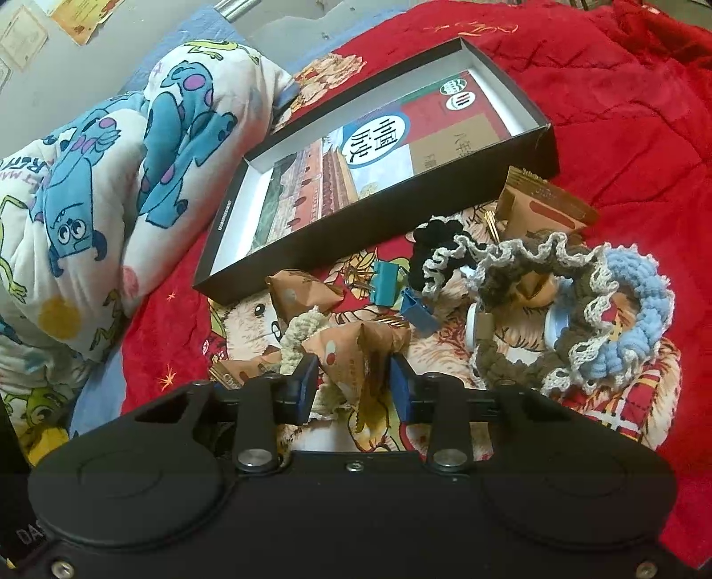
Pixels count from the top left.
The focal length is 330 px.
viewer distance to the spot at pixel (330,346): 13.4 centimetres
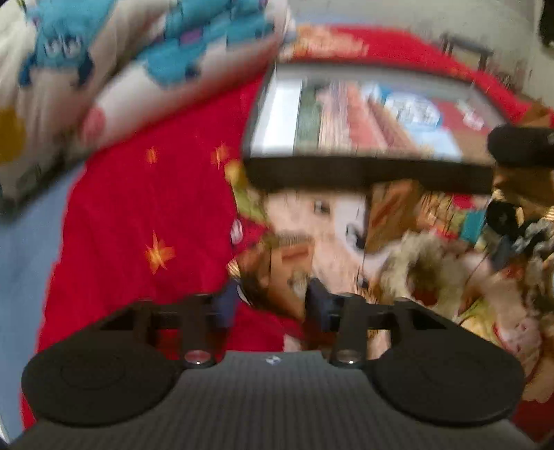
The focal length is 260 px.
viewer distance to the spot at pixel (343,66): 31.0 centimetres
